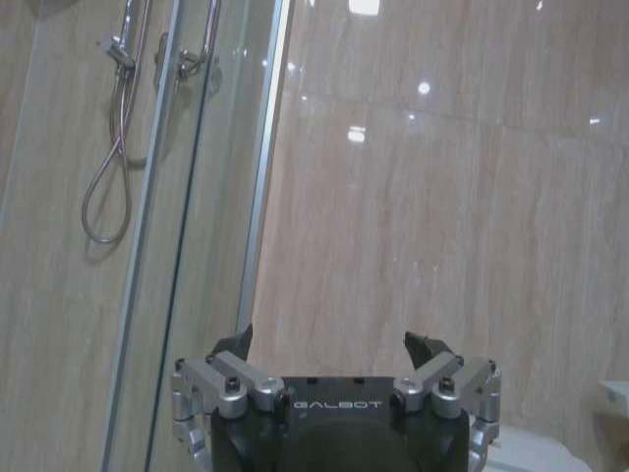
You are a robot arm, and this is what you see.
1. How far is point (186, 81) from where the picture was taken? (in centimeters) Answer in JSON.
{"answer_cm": 58.1}
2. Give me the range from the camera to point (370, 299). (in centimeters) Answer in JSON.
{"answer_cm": 87.8}
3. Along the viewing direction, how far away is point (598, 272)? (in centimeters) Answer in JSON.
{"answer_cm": 85.1}
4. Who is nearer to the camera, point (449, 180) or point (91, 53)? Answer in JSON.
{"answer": "point (449, 180)"}
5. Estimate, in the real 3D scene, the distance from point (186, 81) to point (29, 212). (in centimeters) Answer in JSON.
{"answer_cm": 82.3}
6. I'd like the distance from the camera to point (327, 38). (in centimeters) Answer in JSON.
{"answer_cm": 99.2}
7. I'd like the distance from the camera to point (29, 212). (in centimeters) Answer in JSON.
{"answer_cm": 102.4}
